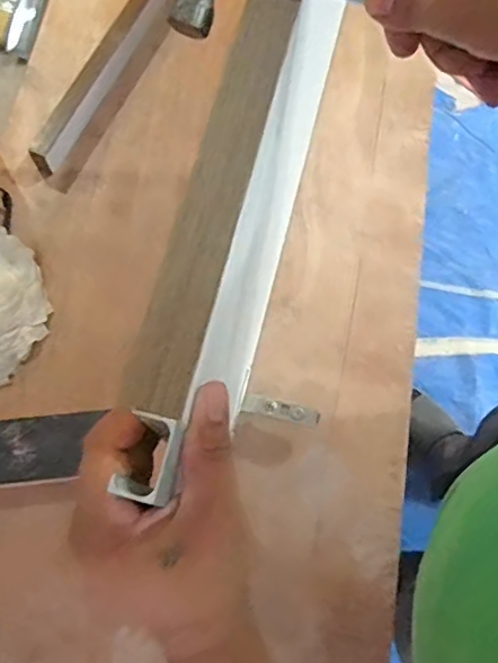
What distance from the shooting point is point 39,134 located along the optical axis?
0.668 metres

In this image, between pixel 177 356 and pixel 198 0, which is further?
pixel 198 0

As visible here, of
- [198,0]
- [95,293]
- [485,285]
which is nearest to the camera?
[198,0]

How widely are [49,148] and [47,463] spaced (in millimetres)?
326

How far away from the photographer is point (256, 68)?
32.4 cm

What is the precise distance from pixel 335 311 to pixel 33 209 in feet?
1.074

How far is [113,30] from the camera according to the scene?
0.684m

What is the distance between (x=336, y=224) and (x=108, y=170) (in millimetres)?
245

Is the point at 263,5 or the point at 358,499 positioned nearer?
the point at 263,5

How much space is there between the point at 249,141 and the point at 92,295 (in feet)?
1.199

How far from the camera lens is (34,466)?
22.21 inches

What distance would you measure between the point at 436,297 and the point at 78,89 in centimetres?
94.0

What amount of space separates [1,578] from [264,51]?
0.467 meters

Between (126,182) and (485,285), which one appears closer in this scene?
(126,182)

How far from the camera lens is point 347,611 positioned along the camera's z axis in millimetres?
533

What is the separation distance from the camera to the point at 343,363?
600mm

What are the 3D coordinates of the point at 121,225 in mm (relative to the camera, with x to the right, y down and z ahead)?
(-131, -109, 652)

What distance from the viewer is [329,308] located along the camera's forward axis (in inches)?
24.24

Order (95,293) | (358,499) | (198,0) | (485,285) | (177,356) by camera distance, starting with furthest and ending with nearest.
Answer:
(485,285), (95,293), (358,499), (198,0), (177,356)

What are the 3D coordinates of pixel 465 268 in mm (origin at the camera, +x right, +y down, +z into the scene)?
(481, -141, 1433)

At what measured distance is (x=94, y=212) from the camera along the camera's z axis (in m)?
0.653

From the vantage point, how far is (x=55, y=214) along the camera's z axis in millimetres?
653

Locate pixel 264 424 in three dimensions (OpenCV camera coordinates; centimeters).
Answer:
(1.4, 8.4, 58.4)
